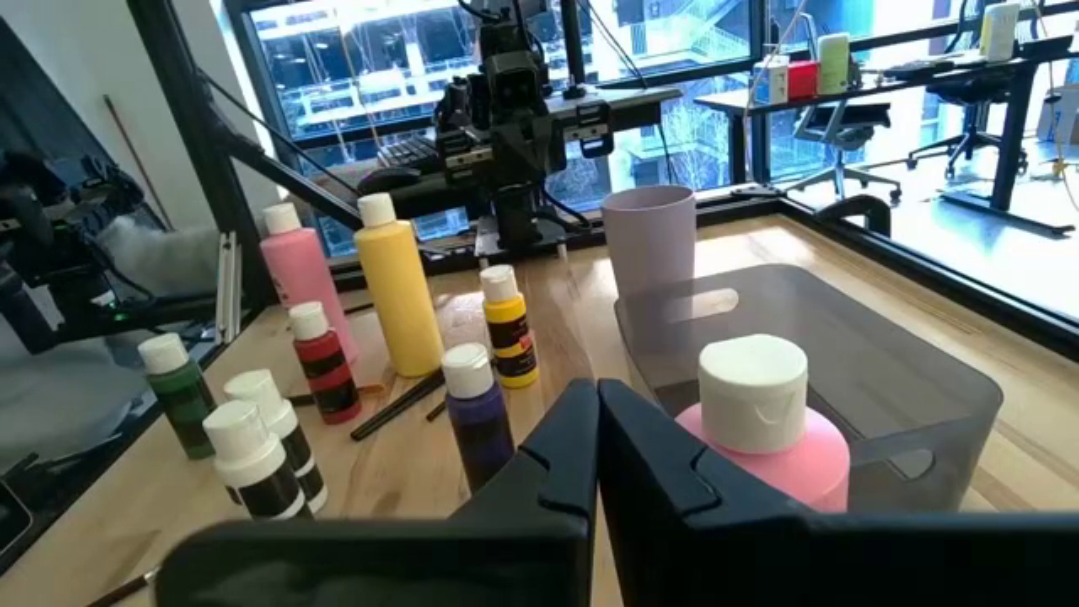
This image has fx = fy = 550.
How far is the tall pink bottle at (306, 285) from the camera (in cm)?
48.1
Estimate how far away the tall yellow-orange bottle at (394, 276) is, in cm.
48.6
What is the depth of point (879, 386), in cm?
32.1
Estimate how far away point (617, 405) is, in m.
0.089
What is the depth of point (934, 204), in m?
3.111
